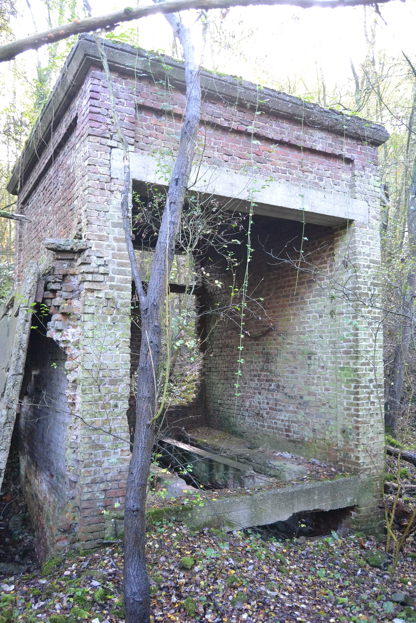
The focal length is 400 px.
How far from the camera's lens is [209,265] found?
342 inches

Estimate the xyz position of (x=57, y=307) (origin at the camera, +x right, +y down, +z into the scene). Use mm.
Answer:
(-1532, -36, 4121)

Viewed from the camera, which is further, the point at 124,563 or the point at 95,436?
the point at 95,436

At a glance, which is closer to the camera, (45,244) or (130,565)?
(130,565)

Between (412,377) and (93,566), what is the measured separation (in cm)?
790

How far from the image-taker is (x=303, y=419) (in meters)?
6.14

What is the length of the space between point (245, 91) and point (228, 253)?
3173 mm

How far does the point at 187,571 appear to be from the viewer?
3.51m

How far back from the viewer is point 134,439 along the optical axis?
8.89ft

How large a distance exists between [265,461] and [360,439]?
156 centimetres

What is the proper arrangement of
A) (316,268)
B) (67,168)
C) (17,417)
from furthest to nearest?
(17,417)
(316,268)
(67,168)

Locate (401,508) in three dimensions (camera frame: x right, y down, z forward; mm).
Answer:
(2528, 2578, 5289)

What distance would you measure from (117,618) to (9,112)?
31.0 feet

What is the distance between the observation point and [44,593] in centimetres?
325

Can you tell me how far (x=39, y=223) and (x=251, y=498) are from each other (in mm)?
5051

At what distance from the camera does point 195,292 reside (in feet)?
32.6

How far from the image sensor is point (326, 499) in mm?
5109

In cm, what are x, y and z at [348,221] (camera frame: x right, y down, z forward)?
(193, -124, 558)

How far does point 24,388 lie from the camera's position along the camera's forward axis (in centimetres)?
646

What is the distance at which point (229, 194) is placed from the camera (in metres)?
4.84

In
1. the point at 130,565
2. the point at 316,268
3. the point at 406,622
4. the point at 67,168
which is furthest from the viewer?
the point at 316,268

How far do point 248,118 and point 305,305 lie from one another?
2.79 meters
